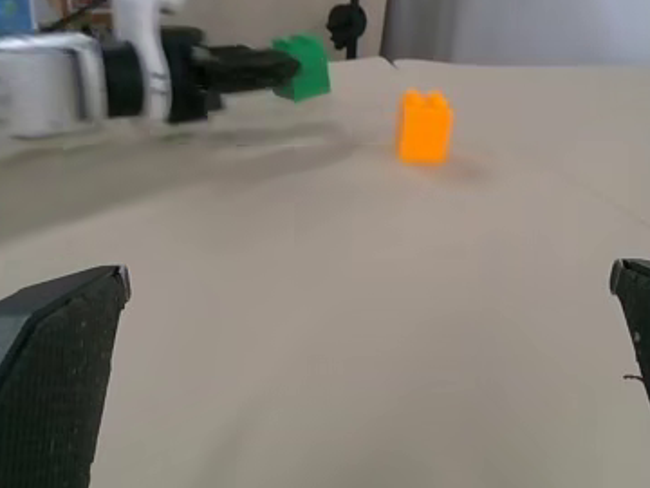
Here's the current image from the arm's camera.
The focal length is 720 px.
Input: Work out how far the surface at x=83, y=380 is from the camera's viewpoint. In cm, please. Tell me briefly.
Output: Roughly 8.7 cm.
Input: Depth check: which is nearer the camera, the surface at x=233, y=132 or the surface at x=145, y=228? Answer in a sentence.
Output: The closer one is the surface at x=145, y=228.
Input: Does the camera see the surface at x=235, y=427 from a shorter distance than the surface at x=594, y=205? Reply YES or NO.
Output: YES.
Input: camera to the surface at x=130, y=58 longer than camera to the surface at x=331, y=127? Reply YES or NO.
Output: NO.
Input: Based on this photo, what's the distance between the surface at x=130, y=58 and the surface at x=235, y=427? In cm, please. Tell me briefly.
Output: Somewhere around 26.6 cm.
